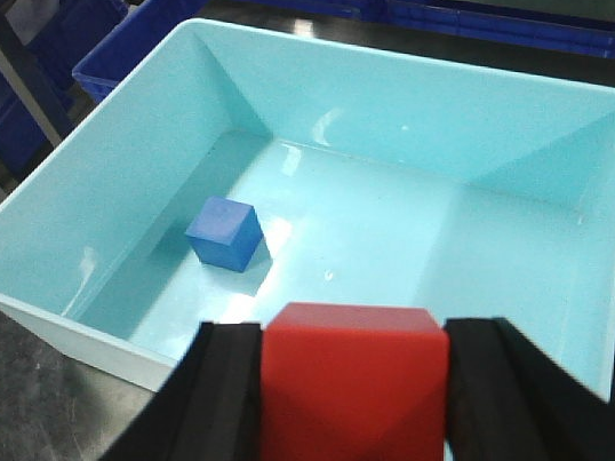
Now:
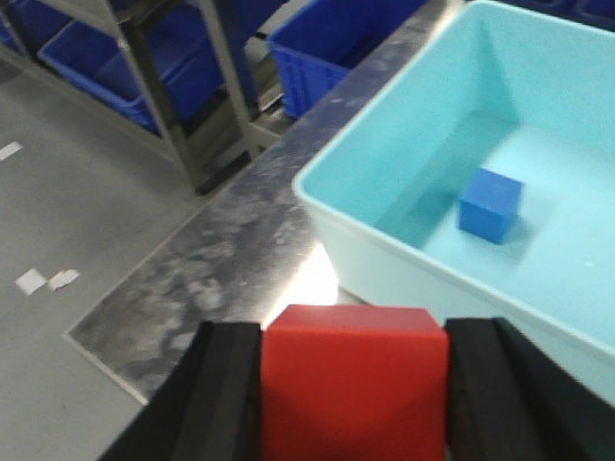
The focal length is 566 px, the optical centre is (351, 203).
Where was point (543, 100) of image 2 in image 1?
[281, 113]
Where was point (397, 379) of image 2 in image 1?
moved
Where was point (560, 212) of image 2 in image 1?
[305, 226]
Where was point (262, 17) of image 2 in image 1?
[89, 44]
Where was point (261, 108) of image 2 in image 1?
hidden
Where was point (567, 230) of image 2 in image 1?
[310, 244]
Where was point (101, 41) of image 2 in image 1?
out of view
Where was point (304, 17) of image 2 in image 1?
[116, 41]
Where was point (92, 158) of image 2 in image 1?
out of view
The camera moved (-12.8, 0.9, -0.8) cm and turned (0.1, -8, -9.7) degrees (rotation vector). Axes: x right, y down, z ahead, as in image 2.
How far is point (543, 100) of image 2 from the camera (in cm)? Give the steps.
Same point in image 1: (281, 113)
Lens distortion: small
Corrected for the turn = (281, 113) rotated by (-0.1, 8, 9.7) degrees = (376, 111)
Shift in x = 376 - 543 = -167 px
Pixels from centre = 376 - 351 = 25 px
Depth = (focal length * move right - pixels from centre * move ahead) / shift = (566 * (-12.8) - 25 * (-0.8)) / (-167) = (-7244.8 - (-20)) / (-167) = -7224.8 / (-167) = 43.3 cm
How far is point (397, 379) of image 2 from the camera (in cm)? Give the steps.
Same point in image 1: it moved, so can't triangulate
Estimated depth ≈ 10.1 cm
